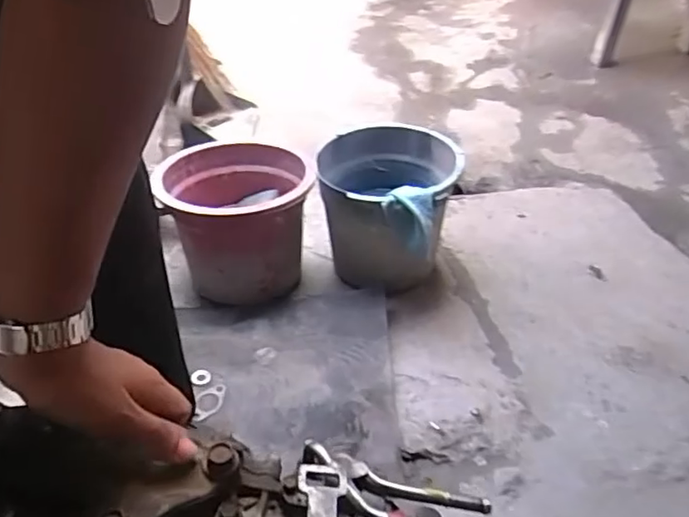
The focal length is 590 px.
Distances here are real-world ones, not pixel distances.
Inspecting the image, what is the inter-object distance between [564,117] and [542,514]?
4.062 ft

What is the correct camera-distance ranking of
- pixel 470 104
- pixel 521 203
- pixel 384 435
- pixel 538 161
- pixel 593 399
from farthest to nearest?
pixel 470 104, pixel 538 161, pixel 521 203, pixel 593 399, pixel 384 435

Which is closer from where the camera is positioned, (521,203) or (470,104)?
(521,203)

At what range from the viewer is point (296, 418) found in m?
0.880

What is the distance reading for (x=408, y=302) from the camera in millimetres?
1093

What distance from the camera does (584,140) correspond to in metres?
1.599

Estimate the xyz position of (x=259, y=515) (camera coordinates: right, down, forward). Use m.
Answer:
(-0.058, 0.176, 0.407)

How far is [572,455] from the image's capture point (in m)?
0.859

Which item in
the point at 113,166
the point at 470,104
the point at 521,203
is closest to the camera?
the point at 113,166

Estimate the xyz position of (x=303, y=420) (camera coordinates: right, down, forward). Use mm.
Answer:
(-60, 240, 874)

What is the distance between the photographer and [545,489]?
2.718 feet

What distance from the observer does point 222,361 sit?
98.6cm

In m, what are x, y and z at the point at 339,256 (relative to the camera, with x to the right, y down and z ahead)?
(-0.009, -0.004, 1.126)

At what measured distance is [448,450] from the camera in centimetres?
83.8

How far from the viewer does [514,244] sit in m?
1.217

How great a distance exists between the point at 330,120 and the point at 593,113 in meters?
0.837

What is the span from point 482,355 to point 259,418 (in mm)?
386

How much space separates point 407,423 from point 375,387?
69 millimetres

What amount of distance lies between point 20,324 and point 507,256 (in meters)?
0.991

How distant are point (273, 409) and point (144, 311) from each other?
296 mm

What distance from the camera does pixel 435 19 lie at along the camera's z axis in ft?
7.236

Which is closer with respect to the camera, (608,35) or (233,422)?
(233,422)

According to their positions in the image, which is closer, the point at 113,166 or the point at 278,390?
the point at 113,166
